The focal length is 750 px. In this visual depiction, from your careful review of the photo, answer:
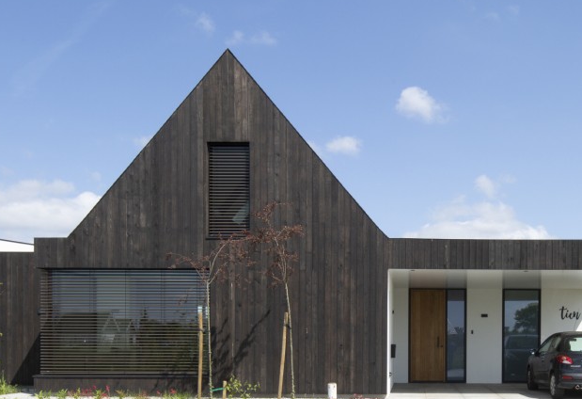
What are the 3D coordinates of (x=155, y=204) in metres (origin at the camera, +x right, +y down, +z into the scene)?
(-2.82, 0.11, 15.72)

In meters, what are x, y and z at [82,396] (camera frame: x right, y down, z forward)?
(-4.08, 3.86, 14.79)

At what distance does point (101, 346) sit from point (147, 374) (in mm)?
1152

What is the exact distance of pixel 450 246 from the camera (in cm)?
1462

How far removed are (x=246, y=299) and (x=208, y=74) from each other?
4.78m

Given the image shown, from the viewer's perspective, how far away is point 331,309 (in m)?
15.0

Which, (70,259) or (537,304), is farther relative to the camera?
(537,304)

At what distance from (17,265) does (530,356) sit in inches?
474

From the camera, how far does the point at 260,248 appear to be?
50.2 ft

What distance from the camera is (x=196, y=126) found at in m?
15.8

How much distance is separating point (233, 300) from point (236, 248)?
50.1 inches

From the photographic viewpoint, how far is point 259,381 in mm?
15043

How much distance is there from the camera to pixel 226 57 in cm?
1588

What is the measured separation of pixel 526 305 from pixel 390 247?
6.41m

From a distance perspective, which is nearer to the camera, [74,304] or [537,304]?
[74,304]

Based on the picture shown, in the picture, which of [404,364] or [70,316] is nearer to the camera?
[70,316]

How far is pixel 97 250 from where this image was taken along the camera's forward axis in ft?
51.6

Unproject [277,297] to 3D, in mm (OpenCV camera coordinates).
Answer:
(-265, 2003, 15217)

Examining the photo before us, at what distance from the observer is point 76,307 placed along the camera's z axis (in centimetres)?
1583

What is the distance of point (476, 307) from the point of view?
19390 mm

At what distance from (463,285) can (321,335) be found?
5.26 m
